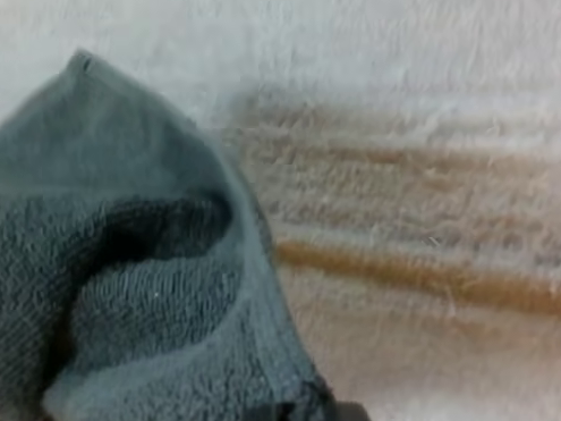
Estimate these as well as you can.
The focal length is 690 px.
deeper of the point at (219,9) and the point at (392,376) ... the point at (219,9)
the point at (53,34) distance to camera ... 52.5 centimeters
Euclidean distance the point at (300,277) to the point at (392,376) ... 7.9 centimeters
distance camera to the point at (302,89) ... 43.2 centimeters
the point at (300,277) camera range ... 41.6 centimeters
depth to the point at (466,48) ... 38.5 centimeters
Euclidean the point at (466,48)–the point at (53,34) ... 31.0 centimeters
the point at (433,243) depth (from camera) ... 38.2 centimeters
